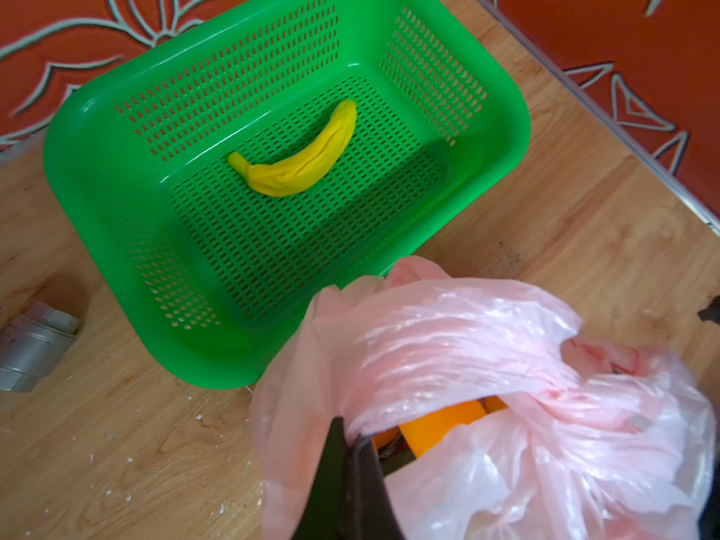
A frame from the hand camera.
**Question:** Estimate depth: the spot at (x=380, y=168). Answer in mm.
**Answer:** approx. 358 millimetres

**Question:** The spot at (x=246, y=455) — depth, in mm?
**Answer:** approx. 279 millimetres

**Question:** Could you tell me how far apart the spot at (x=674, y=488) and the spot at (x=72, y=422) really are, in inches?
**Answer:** approx. 16 inches

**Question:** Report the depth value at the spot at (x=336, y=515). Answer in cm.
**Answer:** approx. 6 centimetres

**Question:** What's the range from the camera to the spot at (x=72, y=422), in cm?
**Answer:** approx. 26 centimetres

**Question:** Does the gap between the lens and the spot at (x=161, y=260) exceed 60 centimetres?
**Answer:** no

